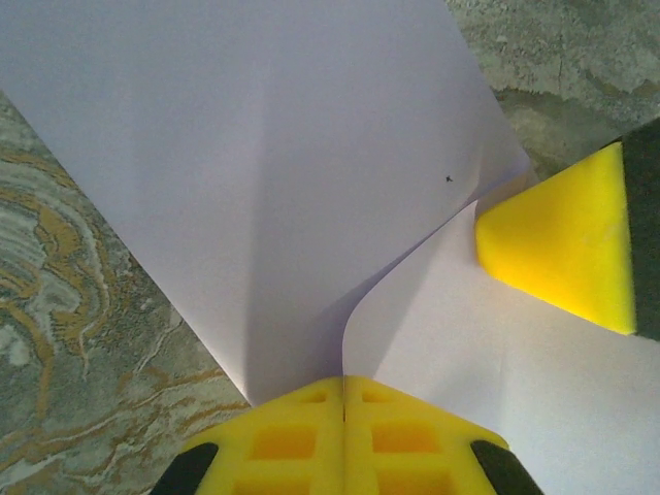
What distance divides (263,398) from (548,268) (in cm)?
6.7

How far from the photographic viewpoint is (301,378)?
9.2cm

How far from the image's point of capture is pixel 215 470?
0.057 m

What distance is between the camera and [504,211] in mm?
96

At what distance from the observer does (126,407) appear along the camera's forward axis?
0.263 ft

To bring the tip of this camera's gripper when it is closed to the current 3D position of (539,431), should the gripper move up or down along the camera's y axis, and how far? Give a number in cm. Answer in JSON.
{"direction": "down", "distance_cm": 1.8}

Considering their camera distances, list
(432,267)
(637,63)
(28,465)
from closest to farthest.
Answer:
(28,465)
(432,267)
(637,63)

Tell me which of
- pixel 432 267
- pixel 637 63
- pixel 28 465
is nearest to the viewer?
pixel 28 465

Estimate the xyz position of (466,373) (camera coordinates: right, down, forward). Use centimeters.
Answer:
(3.5, 3.4, 10.8)

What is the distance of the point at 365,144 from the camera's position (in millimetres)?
98

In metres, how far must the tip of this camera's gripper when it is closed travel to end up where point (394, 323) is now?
0.022

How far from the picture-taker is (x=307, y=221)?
0.305ft

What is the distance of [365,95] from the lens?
98 millimetres

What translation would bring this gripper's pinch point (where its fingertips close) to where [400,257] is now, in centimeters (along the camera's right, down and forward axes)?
(1.5, -3.3, 0.8)

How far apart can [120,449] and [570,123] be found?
0.144m

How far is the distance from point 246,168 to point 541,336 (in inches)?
3.71

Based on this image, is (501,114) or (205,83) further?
(501,114)

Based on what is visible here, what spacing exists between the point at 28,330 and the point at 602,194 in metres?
0.109

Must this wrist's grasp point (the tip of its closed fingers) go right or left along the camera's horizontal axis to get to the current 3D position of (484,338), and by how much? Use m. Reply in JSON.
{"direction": "right", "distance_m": 0.039}

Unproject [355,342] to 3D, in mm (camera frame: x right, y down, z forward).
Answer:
(5, 23, 97)

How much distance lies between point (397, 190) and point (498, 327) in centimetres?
4.8

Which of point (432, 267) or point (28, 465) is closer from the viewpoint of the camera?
point (28, 465)

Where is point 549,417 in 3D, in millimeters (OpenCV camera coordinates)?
(63, 50, 118)

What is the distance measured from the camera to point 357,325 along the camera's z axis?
9.7 cm

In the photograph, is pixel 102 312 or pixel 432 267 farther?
pixel 432 267

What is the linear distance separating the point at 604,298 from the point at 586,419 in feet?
0.230

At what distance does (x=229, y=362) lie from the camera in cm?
8.7
